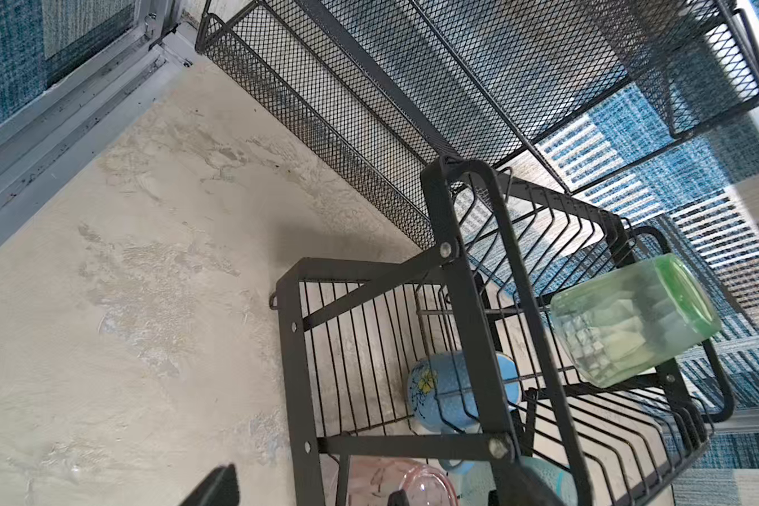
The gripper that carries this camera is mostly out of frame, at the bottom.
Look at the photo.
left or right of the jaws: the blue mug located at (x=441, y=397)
Right.

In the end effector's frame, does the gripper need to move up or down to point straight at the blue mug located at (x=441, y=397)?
Down.

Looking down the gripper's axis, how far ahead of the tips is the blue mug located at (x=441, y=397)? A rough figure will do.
24 centimetres.

